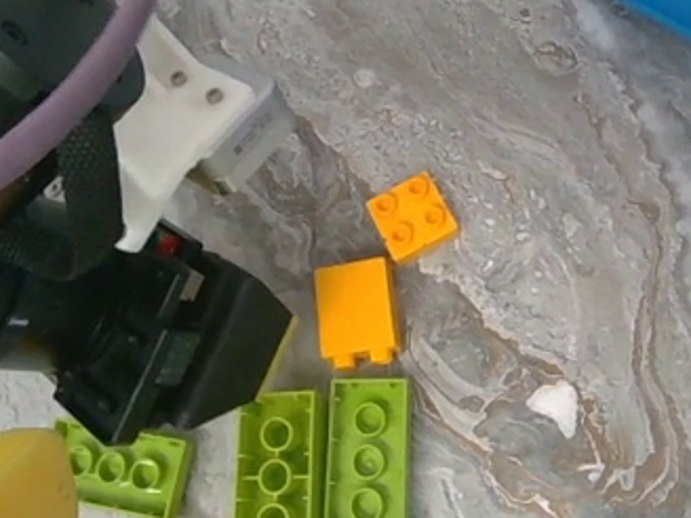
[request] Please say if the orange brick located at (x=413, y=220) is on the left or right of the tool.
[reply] Right.
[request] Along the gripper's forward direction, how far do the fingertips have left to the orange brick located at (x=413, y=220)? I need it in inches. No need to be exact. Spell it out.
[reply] Ten inches.
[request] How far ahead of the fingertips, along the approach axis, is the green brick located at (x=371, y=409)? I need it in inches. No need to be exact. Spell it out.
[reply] Seven inches.
